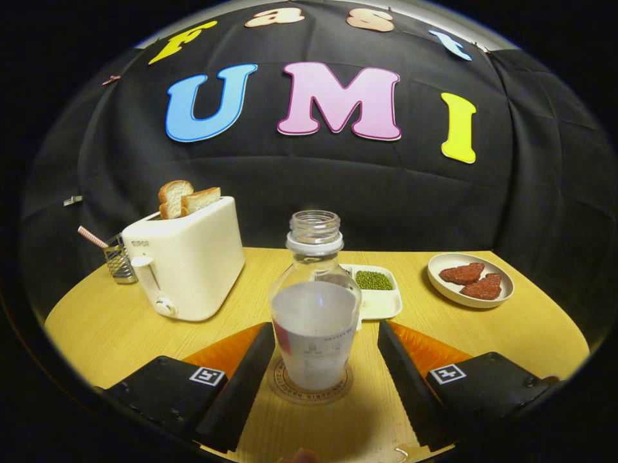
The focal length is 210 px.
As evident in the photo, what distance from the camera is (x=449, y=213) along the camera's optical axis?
22.98 inches

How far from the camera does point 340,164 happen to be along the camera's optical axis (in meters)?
0.527

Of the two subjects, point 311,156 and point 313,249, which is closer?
point 313,249

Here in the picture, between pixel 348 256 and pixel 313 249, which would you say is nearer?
pixel 313 249

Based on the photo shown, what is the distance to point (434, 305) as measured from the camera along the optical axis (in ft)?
0.922

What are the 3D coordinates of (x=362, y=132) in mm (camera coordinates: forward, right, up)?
(497, 137, 308)

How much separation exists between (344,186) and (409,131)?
277 millimetres

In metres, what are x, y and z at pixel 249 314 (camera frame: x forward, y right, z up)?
(0.278, -0.090, -0.137)

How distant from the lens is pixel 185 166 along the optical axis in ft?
1.689

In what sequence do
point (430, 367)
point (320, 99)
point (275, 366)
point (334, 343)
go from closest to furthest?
point (430, 367), point (334, 343), point (275, 366), point (320, 99)

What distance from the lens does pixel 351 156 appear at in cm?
52.0

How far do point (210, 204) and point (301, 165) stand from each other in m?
0.297

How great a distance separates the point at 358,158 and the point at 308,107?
0.217 metres

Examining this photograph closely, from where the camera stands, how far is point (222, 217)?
1.049 feet

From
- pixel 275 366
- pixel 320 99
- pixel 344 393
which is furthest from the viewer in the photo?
pixel 320 99

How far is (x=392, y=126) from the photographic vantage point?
489 mm

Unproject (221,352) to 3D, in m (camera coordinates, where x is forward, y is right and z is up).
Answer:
(0.095, -0.053, -0.078)

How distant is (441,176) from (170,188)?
0.693 m

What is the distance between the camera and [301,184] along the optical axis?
54.4 cm

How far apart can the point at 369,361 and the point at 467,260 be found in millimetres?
366

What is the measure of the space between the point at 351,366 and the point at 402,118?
66.3 cm

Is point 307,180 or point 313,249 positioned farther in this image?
point 307,180

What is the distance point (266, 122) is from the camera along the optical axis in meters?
0.486
